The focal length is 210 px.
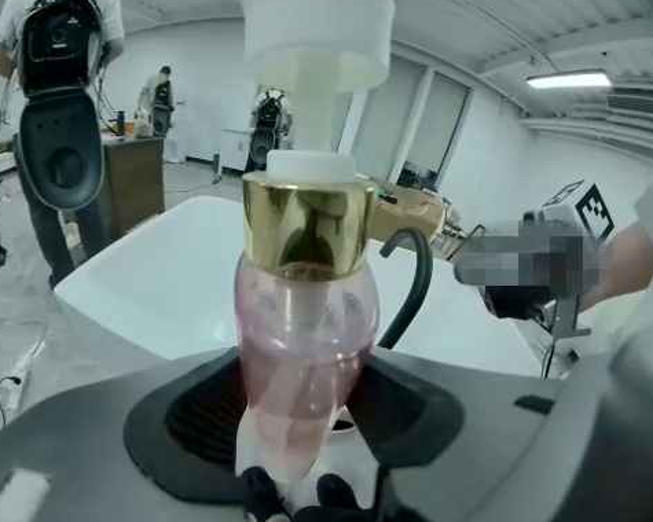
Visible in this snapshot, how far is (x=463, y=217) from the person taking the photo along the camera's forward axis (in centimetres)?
349.5

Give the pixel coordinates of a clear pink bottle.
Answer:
[308, 323]

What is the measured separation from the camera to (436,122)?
291.4 cm

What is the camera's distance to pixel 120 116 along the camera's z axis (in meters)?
0.82

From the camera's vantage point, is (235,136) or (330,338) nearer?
(330,338)

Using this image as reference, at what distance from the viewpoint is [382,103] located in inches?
112.38

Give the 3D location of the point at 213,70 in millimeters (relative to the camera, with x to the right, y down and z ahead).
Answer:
(-1764, -3228, 2336)

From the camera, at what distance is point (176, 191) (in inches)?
81.50

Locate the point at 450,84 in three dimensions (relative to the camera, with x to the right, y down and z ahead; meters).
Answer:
(2.135, -2.762, 2.531)

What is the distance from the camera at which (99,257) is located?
35.6 centimetres

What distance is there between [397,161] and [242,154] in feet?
8.34

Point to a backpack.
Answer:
[54,33]

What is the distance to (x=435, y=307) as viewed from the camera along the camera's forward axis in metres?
0.86

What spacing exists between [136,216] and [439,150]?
165.46 inches

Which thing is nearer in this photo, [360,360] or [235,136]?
[360,360]

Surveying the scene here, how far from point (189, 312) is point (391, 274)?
76.9 centimetres

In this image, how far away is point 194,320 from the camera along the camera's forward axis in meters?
0.36

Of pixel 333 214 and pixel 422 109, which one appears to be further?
pixel 422 109

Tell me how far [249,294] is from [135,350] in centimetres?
43.9
